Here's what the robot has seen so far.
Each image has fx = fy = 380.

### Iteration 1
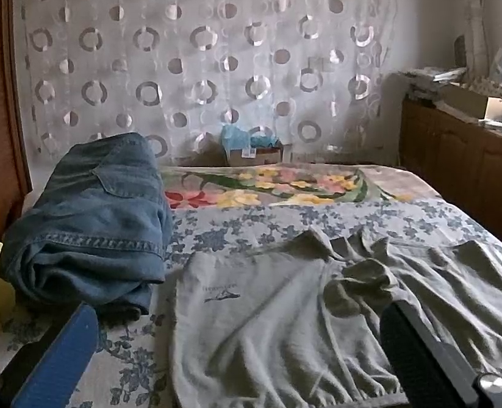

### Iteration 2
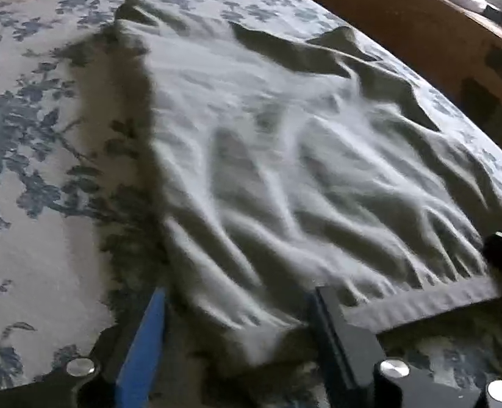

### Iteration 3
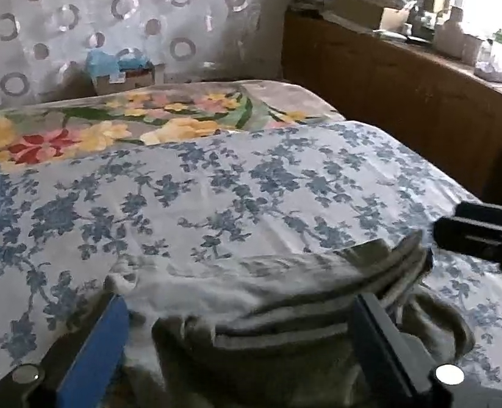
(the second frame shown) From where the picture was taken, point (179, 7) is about 1.1 feet away.

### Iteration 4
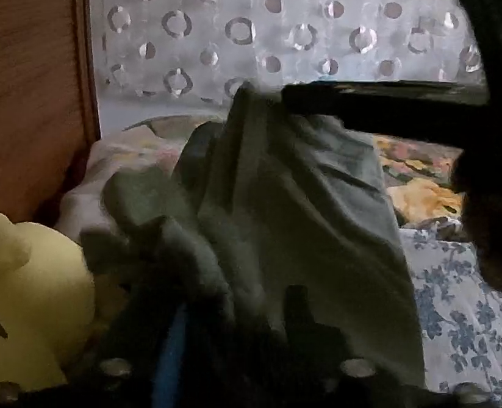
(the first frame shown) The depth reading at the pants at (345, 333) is 1.2 feet.
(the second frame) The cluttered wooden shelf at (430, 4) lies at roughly 3.7 feet from the camera.
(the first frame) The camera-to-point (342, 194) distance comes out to 4.5 feet.
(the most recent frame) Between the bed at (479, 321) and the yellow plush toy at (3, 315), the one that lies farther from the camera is the yellow plush toy.
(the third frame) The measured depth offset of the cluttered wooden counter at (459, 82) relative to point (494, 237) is 3.6 feet.
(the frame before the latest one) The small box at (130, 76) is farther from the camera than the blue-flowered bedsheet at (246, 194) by 4.5 feet.
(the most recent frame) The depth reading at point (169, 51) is 6.1 feet.
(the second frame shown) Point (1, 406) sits 0.2 feet from the camera.
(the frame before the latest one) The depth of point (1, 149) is 2.9 feet.
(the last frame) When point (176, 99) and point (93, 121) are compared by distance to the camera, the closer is point (93, 121).
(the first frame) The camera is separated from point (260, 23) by 6.6 feet.
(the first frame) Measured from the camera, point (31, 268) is 1.0 feet away.
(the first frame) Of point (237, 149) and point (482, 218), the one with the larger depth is point (237, 149).
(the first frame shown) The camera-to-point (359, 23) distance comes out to 6.7 feet.
